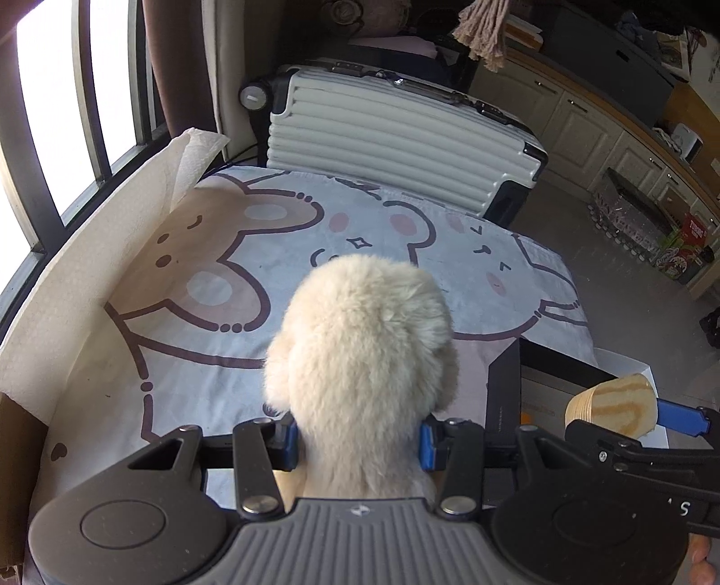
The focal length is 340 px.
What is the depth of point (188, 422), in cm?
29.9
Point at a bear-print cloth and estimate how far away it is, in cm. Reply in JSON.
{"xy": [176, 354], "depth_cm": 33.7}
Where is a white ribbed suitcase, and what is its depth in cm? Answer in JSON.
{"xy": [426, 139], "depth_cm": 48.5}
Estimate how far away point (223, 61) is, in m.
0.36
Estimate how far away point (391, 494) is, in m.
0.11
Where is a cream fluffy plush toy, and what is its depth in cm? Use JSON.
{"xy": [361, 362], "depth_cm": 11.4}
